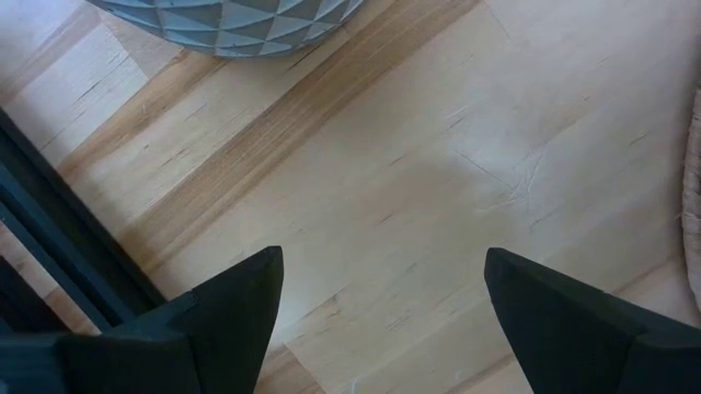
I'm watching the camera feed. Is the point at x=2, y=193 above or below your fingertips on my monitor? The point at x=2, y=193 appears above the fingertips in the picture.
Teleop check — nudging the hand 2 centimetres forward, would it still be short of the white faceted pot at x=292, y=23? Yes
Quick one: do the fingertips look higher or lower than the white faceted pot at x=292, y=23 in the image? In the image, the fingertips appear lower than the white faceted pot at x=292, y=23.
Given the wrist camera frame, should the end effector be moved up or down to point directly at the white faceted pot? Up.
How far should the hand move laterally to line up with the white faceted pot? Should be 3.0 centimetres to the left.
